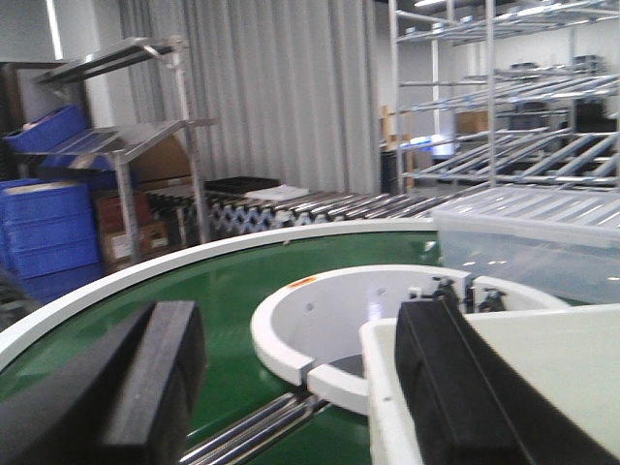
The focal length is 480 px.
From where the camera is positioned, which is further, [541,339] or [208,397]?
[208,397]

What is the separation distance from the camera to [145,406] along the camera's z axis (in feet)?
0.292

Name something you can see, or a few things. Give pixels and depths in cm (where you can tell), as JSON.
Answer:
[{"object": "green bench", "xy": [224, 290], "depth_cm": 130.4}, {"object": "white ring", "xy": [275, 340]}, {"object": "clear bin", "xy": [534, 242]}, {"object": "white box", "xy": [576, 353], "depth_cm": 50.8}]

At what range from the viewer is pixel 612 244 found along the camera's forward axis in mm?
963

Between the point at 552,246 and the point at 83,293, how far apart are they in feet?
3.776

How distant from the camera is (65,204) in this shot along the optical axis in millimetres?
2869

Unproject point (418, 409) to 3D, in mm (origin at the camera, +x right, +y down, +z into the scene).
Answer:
(25, 40, 98)

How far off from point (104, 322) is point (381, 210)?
4.858 feet

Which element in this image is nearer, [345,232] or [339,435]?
[339,435]

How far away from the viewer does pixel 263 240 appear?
5.674 ft

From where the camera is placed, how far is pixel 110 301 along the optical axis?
1288 millimetres

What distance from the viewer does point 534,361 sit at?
510mm

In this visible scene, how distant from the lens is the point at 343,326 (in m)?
1.232

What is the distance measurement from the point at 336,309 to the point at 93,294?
0.645 metres

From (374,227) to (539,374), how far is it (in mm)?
1282

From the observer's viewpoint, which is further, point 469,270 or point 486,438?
point 469,270

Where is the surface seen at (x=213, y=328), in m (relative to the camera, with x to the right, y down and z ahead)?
(-0.184, 0.259, 1.065)

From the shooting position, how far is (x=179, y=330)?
11.0 centimetres
